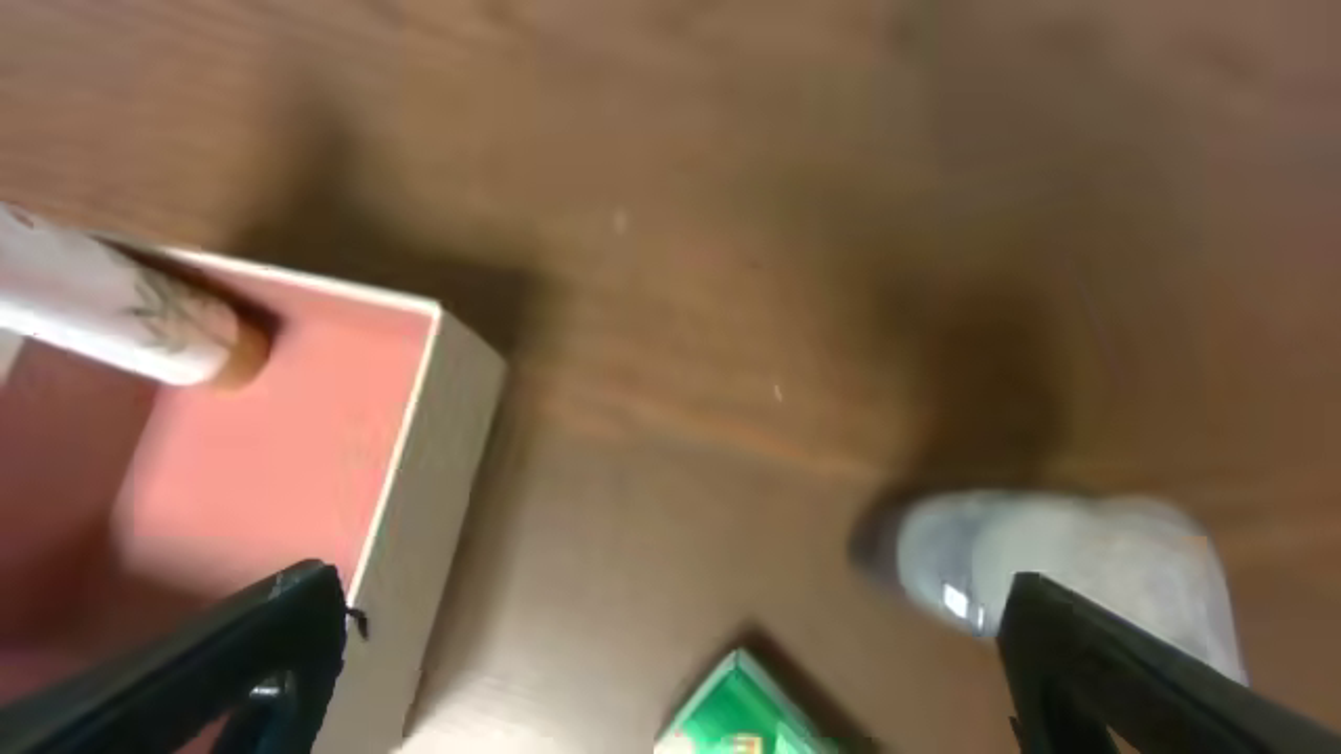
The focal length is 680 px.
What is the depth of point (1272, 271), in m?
0.33
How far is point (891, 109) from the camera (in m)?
0.37
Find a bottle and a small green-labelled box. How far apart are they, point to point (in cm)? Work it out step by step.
Bottle: pixel (105, 306), depth: about 26.6 cm
Small green-labelled box: pixel (738, 719), depth: about 28.3 cm
Gap in the image plane: about 30.5 cm
Depth gap = 28.3 - 26.6 = 1.7 cm
Straight-line distance = sqrt(gap in the image plane^2 + depth gap^2) = sqrt(30.5^2 + 1.7^2) = 30.5 cm
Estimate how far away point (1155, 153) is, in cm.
35.2
